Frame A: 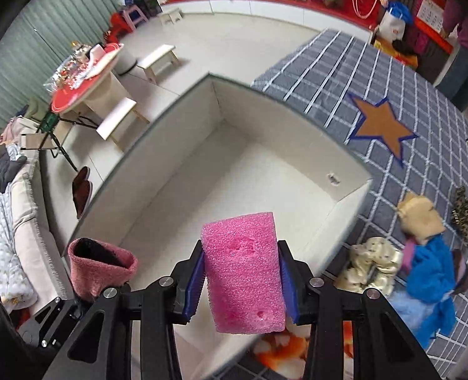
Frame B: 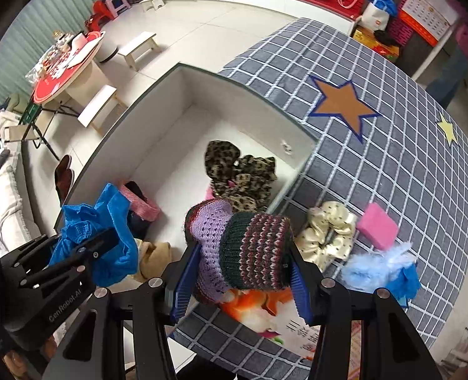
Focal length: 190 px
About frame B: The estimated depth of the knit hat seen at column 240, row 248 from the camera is 0.095m.
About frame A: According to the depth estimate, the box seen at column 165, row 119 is 0.184m from the camera.
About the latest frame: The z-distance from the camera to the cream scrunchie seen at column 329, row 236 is 0.226m.
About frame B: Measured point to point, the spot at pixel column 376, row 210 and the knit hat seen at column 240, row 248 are 0.238m apart.
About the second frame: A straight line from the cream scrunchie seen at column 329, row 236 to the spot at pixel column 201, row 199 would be 0.180m long.
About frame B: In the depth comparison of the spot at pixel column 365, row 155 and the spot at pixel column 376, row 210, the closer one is the spot at pixel column 376, row 210.
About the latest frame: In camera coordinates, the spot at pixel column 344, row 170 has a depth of 0.262m.
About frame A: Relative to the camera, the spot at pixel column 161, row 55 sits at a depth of 1.067m.
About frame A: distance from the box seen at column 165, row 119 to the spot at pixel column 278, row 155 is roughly 0.147m
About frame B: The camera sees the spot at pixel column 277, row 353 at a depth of 0.203m.
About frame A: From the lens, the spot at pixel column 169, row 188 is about 0.260m away.
